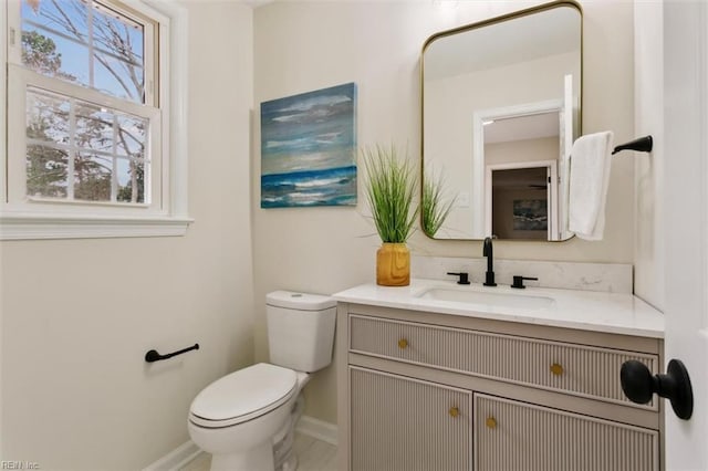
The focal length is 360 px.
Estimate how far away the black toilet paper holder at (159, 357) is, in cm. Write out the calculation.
Edge pixels: (144, 357), (199, 348)
Actual size ≈ 26.6 cm
Size in the image = sqrt((199 - 144)^2 + (357 - 348)^2) = 56 px
Distance = focal length * actual size / size in the image = 360 * 26.6 / 56 = 171.0 cm
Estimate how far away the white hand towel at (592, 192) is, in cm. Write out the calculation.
Edge pixels: (593, 133), (583, 239)
Actual size ≈ 37.7 cm
Size in the image = sqrt((593 - 583)^2 + (239 - 133)^2) = 106 px
Distance = focal length * actual size / size in the image = 360 * 37.7 / 106 = 128.0 cm
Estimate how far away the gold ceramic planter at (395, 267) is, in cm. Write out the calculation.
Edge pixels: (393, 242), (393, 286)
Actual size ≈ 19.9 cm
Size in the image = 286 - 242 = 44 px
Distance = focal length * actual size / size in the image = 360 * 19.9 / 44 = 162.8 cm
